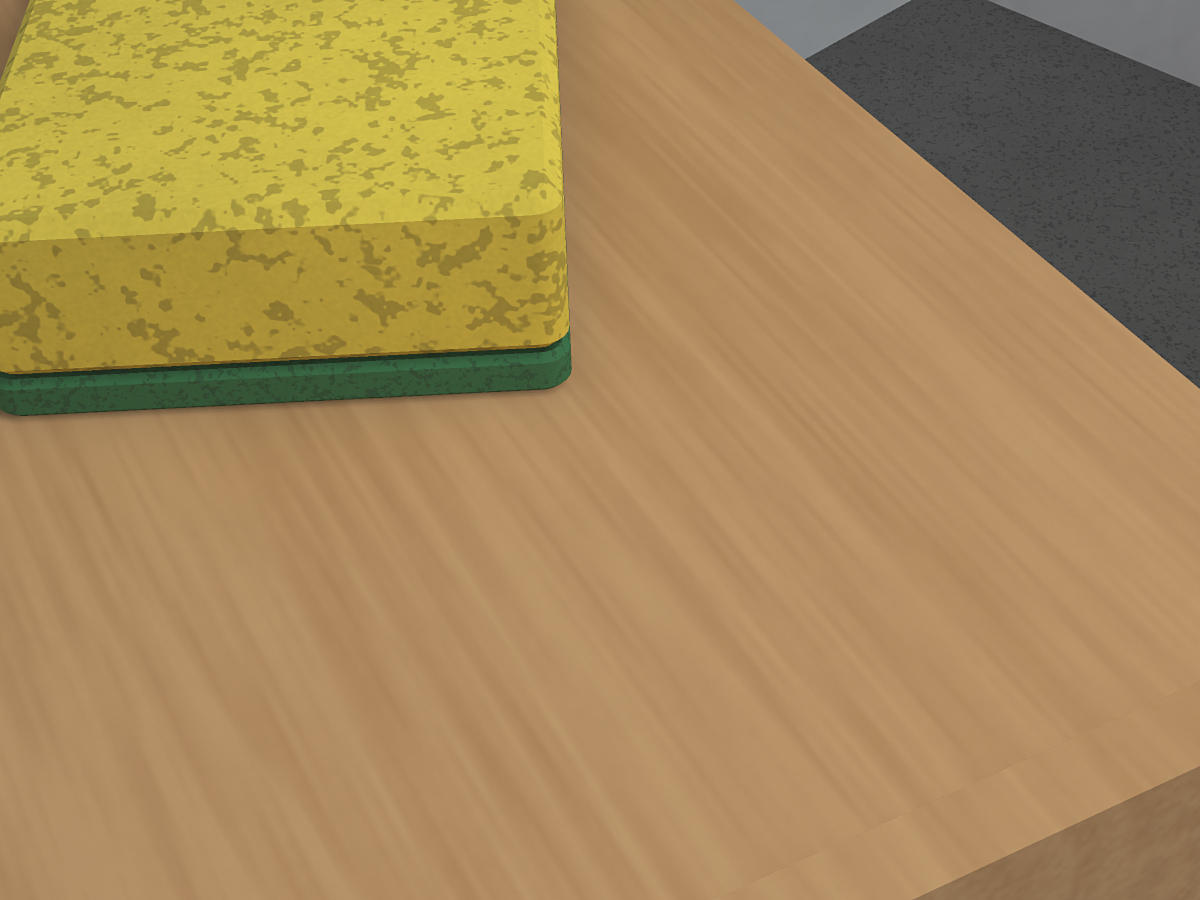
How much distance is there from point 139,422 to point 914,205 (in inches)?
4.39

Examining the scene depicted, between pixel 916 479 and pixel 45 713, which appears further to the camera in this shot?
pixel 916 479

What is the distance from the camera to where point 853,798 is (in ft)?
0.672

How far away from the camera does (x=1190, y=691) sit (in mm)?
213

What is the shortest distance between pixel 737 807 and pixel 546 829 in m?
0.019

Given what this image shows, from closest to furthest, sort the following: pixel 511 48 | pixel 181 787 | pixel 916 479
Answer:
pixel 181 787 → pixel 916 479 → pixel 511 48

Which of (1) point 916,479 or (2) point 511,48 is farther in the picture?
(2) point 511,48

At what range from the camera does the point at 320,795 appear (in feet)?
0.680

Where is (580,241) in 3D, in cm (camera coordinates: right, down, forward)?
(-0.3, -2.9, 28.1)

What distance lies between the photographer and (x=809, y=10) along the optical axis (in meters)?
2.669

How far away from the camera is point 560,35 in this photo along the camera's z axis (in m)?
0.325

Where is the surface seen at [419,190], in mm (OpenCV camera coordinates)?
(-21, -31, 239)

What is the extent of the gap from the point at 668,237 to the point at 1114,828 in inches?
4.36

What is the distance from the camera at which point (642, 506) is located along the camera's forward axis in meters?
0.239

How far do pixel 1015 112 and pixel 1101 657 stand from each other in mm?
863

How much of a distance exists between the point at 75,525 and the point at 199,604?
0.072 ft

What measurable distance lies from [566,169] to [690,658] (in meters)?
0.100

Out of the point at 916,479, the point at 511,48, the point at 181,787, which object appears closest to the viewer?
the point at 181,787

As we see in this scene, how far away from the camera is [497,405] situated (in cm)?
25.4

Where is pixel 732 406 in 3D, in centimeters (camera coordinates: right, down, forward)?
(1.7, -0.5, 25.3)

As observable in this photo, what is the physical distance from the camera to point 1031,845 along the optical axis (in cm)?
19.9

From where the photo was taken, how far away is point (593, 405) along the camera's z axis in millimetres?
254

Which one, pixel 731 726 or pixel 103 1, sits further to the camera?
pixel 103 1
